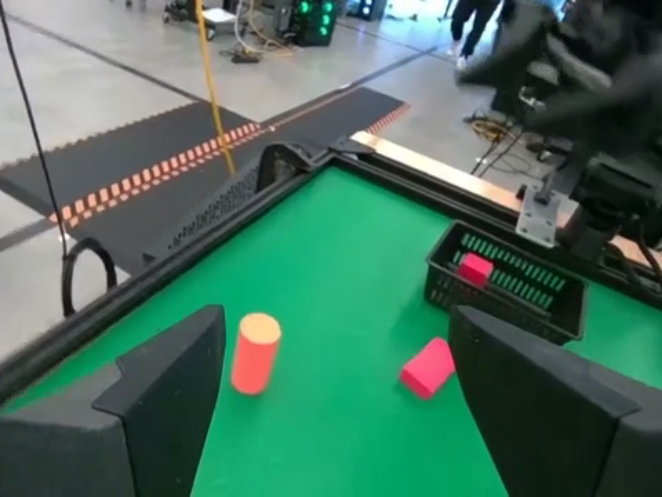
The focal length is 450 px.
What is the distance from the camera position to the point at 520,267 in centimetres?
51.9

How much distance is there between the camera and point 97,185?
189.3 centimetres

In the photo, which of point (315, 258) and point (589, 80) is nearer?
point (589, 80)

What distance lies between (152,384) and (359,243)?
1.580ft

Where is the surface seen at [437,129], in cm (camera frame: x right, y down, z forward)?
(78.6, -88.8, 340.3)

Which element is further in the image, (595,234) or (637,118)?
(595,234)

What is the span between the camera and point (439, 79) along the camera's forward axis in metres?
4.484

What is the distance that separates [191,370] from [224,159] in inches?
92.67

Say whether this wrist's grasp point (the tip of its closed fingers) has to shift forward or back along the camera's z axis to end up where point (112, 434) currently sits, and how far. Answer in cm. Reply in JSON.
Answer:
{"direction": "back", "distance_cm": 5.6}

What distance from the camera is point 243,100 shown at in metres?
3.046

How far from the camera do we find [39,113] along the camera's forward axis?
228.5 cm

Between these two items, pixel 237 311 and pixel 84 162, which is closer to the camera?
pixel 237 311

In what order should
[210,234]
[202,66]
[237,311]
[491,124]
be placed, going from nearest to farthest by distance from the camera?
1. [237,311]
2. [210,234]
3. [202,66]
4. [491,124]

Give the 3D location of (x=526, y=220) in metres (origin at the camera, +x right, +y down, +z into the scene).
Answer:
(0.273, -0.040, 0.652)

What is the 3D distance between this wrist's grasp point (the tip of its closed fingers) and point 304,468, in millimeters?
241

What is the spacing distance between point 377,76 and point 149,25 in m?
2.130

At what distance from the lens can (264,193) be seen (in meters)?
0.551

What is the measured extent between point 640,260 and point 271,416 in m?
0.577

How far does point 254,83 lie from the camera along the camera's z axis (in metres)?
3.330

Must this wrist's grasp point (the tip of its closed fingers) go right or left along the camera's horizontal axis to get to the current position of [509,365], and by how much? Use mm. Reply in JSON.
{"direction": "right", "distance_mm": 31}

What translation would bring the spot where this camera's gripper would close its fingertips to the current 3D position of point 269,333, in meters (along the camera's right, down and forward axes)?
(-0.046, 0.041, 0.210)

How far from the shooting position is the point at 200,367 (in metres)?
0.086

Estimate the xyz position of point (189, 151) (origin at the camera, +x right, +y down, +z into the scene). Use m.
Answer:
(-0.748, -0.513, 2.307)

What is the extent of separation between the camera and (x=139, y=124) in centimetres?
243.0

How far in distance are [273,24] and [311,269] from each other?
175.29 inches

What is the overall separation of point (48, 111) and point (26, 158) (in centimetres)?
53.5

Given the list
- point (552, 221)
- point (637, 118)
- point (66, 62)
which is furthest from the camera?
point (66, 62)
